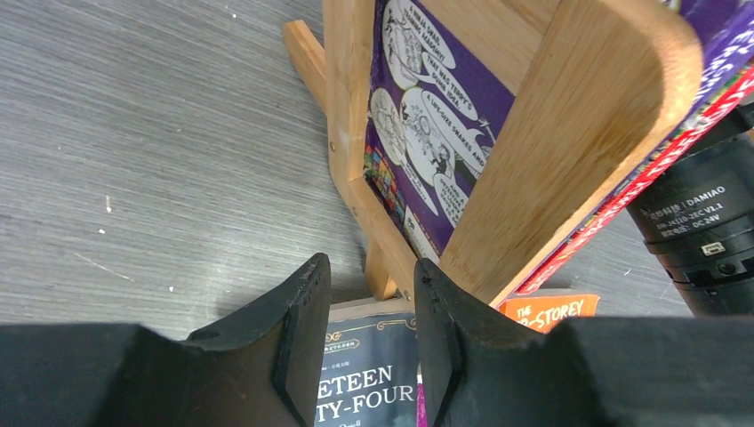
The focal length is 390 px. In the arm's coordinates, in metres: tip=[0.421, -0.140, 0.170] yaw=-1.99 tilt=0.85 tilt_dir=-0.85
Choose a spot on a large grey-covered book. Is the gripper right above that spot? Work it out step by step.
Large grey-covered book: at (367, 380)
Going straight down, the gripper lands at: (285, 217)
Offset right in the picture ≈ 0.049 m
Offset up in the picture ≈ -0.119 m
Picture right, in the arm's axes = (cos(yaw), sin(yaw)) = (cos(-1.99), sin(-1.99)) = (-0.407, -0.913)
Picture up, in the arm's axes = (-sin(yaw), cos(yaw)) = (0.913, -0.407)
Move = offset right × picture right + offset up × picture up = 0.049 × (-0.407, -0.913) + (-0.119) × (0.913, -0.407) = (-0.129, 0.004) m
New position = tip + move = (0.421, -0.140) + (-0.129, 0.004) = (0.292, -0.136) m
Length of the move = √((-0.129)² + 0.004²) = 0.129 m
Lined up (within 0.02 m)? 0.129 ≥ 0.02, so no
